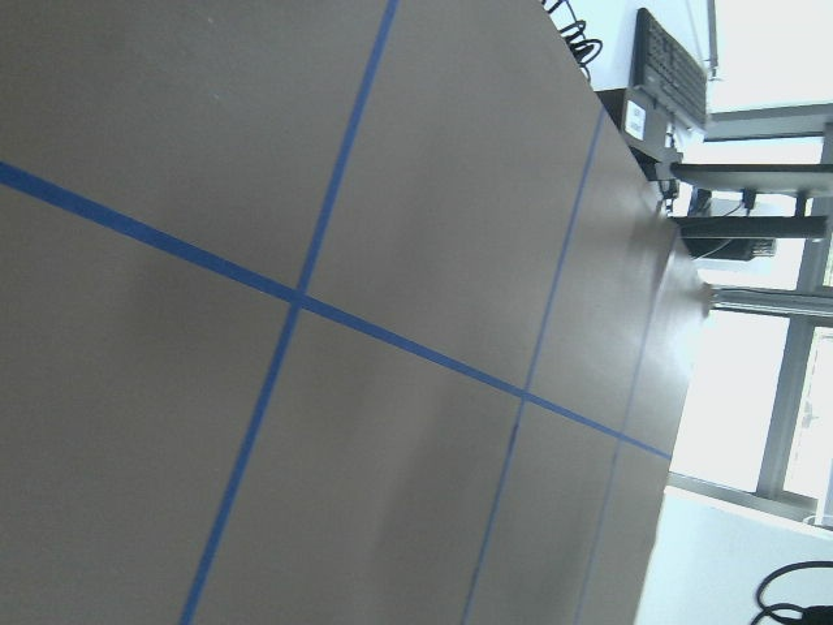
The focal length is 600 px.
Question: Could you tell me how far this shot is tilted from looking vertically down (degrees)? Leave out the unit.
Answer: 49

